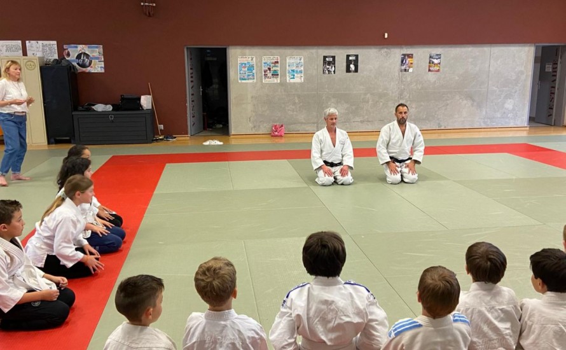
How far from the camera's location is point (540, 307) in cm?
238

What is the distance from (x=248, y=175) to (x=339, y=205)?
2.15 metres

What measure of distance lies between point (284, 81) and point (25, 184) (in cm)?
668

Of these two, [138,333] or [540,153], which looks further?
[540,153]

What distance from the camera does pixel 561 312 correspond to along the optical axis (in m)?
2.31

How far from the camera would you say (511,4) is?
12.4m

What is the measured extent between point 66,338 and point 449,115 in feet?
37.9

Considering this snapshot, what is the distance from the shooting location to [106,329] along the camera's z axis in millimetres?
3234

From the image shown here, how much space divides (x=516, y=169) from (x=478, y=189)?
1.57 metres

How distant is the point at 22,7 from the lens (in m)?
10.8

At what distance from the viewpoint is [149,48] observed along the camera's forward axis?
1136 centimetres

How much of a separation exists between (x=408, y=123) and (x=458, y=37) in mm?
6213

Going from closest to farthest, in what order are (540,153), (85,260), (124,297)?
(124,297), (85,260), (540,153)

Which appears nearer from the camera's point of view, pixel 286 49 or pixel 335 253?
pixel 335 253

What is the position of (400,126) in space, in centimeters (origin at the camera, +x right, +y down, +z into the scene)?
(176, -73, 726)

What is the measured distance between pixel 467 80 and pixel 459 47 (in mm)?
874

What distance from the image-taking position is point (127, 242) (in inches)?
189

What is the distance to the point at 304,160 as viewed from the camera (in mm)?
8852

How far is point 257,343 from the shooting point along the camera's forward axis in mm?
2240

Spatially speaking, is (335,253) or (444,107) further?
(444,107)

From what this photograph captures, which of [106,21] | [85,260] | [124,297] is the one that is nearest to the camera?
[124,297]

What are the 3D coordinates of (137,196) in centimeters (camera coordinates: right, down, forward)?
(-194, 28, 648)

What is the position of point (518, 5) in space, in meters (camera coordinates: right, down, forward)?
(6.03, -4.34, 12.41)
